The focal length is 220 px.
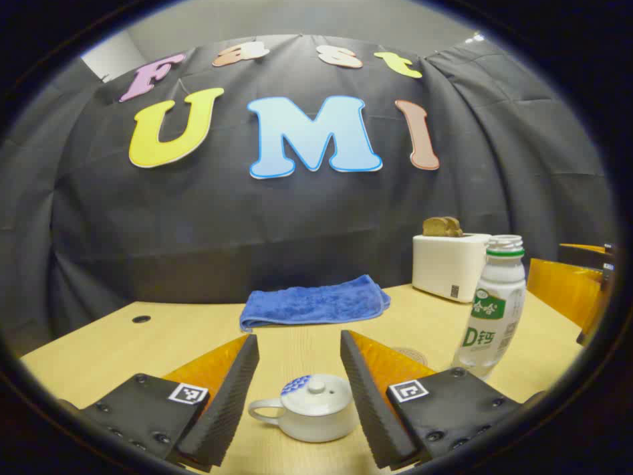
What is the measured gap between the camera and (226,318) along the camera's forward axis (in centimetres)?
45.5

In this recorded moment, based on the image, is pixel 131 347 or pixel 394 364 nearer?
pixel 394 364

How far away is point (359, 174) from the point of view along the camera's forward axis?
0.575 m

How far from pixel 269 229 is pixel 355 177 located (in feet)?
0.956

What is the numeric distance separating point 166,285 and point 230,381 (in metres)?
0.611

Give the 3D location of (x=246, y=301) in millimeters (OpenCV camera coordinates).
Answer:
(-199, 210, 560)

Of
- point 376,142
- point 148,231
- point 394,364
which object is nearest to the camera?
point 394,364

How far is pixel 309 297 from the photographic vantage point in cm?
51.2

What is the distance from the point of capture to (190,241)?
515mm

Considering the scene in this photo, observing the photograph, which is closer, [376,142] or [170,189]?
[170,189]

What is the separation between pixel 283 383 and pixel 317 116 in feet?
2.413

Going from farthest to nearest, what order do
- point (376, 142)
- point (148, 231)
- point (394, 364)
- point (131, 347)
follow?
point (376, 142) > point (148, 231) > point (131, 347) > point (394, 364)

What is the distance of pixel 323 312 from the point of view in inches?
17.64

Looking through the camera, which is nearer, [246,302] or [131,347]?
[131,347]

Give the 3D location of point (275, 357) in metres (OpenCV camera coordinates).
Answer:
(-0.063, 0.229, 0.299)

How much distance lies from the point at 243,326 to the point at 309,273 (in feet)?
0.805

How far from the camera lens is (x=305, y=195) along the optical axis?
562mm

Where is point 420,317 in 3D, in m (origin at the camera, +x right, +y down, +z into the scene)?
(0.232, 0.195, 0.396)

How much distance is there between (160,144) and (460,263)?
2.930 ft

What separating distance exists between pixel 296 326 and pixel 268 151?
1.704 ft

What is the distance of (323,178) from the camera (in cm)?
56.6

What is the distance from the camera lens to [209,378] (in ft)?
0.235

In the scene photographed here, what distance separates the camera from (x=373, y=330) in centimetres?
37.7
